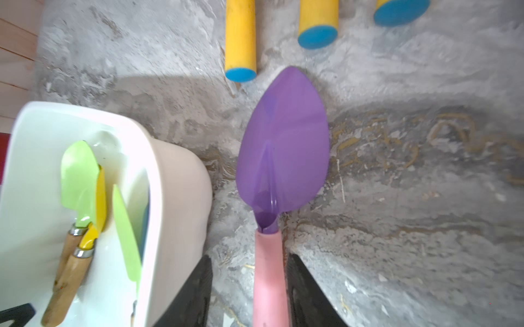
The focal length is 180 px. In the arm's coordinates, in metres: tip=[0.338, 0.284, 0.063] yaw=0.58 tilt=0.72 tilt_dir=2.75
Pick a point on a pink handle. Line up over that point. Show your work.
Pink handle: pixel (270, 272)
Going straight down, the gripper lands at: (266, 253)
Offset right in the image ≈ 0.001 m
Offset up in the image ≈ -0.011 m
Image right, in the arm's axes = (cos(yaw), sin(yaw)) = (cos(0.58), sin(0.58)) = (0.836, 0.548)
Image up, in the arm's axes = (-sin(yaw), cos(yaw)) = (-0.548, 0.836)
Move = offset right · image right + offset up · image up = 0.001 · (0.836, 0.548) + (-0.011) · (-0.548, 0.836) = (0.007, -0.009) m
New position = tip + move = (0.338, 0.284) + (0.007, -0.009) = (0.345, 0.275) m
Distance to move = √(0.007² + (-0.009)²) = 0.011 m
Lined up before the move (within 0.02 m)? 0.011 < 0.02, so yes
